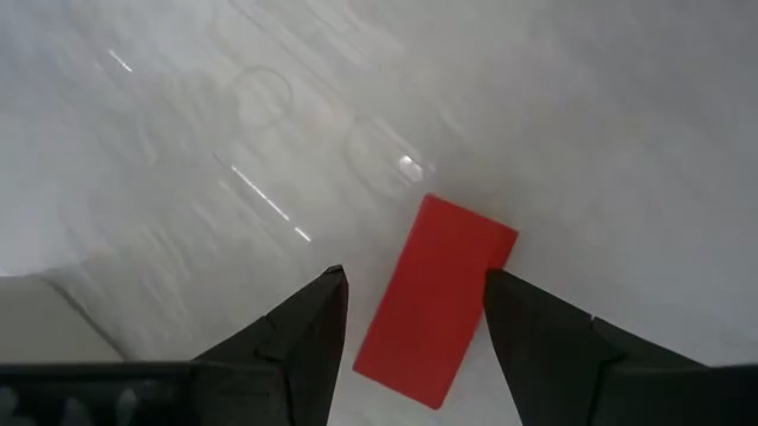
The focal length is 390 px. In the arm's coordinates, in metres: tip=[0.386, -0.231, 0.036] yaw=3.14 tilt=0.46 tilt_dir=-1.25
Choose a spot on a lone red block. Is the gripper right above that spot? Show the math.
Lone red block: at (435, 294)
Going straight down, the gripper lands at: (419, 281)
Gap right in the picture ≈ 0.004 m
Gap up in the picture ≈ -0.004 m
Picture right, in the arm's axes = (cos(yaw), sin(yaw)) = (cos(3.14), sin(3.14)) = (-1.000, 0.002)
Picture up, in the arm's axes = (-sin(yaw), cos(yaw)) = (-0.002, -1.000)
Move = gap right × picture right + gap up × picture up = 0.004 × (-1.000, 0.002) + (-0.004) × (-0.002, -1.000) = (-0.004, 0.004) m
Target = tip + move = (0.386, -0.231) + (-0.004, 0.004) = (0.382, -0.227) m
Length of the move = √((-0.004)² + 0.004²) = 0.006 m
Lined up (within 0.02 m)? 0.006 < 0.02, so yes
